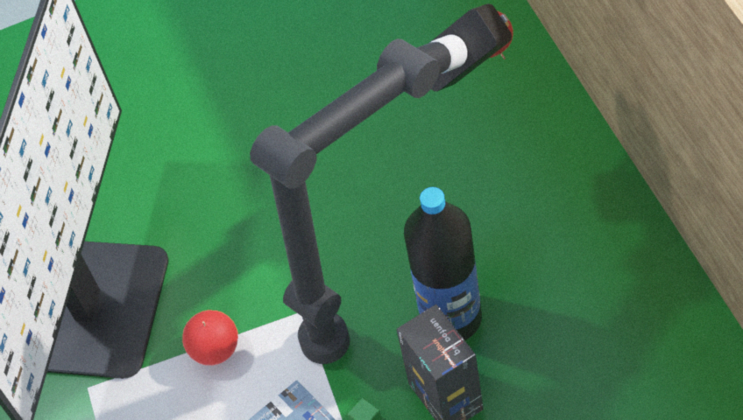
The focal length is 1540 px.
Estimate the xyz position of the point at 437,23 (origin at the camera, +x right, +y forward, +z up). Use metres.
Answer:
(0.107, 2.491, 0.302)

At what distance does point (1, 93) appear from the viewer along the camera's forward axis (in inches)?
99.30

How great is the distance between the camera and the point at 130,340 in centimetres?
222.6

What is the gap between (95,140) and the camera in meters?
2.198

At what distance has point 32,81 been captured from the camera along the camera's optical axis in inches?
77.37

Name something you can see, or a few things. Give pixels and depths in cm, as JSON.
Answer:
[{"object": "bottle", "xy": [443, 262], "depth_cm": 198.5}]

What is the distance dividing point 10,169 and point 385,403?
0.607 metres

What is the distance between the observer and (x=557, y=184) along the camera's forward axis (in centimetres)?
229.6

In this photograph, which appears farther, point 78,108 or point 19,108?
point 78,108

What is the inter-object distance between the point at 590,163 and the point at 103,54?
824 millimetres

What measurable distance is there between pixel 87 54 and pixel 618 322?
0.830 meters

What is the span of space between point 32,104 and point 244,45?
604 millimetres

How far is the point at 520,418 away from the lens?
2097 millimetres

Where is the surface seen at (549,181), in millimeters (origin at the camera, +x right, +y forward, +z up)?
(266, 2300, 42)

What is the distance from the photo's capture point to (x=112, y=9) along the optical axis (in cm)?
259.3

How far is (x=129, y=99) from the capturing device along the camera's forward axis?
248.3cm

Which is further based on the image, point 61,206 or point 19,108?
point 61,206

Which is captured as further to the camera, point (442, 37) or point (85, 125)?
point (85, 125)
